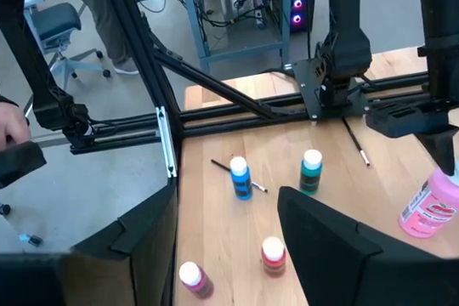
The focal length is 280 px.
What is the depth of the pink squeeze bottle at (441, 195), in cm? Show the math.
Real size ≈ 5.2 cm
Edge pixels: (428, 179), (456, 213)
Size in pixels = √((456 − 428)² + (213 − 179)²) = 44 px
Distance = focal length × real size / size in pixels = 280 × 5.2 / 44 = 33.1 cm
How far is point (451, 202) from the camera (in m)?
0.330
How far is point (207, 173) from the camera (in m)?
0.588
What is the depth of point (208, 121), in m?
0.671
